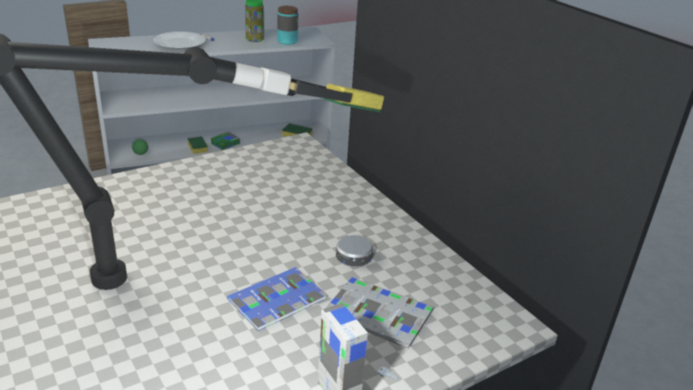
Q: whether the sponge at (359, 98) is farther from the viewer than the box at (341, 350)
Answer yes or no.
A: yes
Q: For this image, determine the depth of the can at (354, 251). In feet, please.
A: 4.9 feet
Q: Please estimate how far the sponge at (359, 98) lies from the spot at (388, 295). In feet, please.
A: 1.4 feet
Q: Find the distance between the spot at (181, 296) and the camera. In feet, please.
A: 4.5 feet
